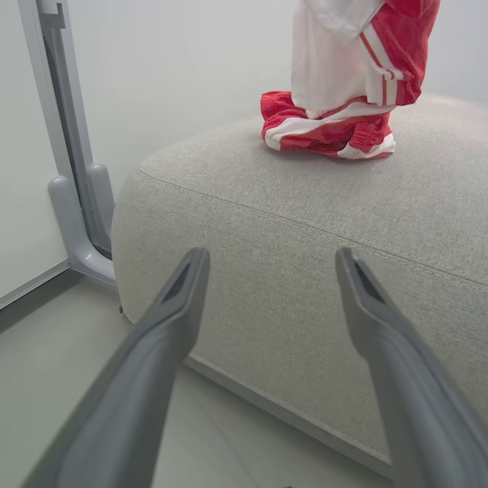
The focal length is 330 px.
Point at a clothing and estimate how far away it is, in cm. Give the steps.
Pixel: (328, 131)
Edges: (292, 61), (421, 89)
Span in the image = √((421 - 292)² + (89 - 61)²) = 132 px
True span ≈ 13.5 cm
Depth = focal length × true span / span in the image = 330 × 13.5 / 132 = 33.8 cm
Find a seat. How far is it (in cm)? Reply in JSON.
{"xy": [392, 223], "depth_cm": 29.2}
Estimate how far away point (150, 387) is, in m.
0.066
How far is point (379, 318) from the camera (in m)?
0.077
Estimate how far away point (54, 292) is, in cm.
66.9
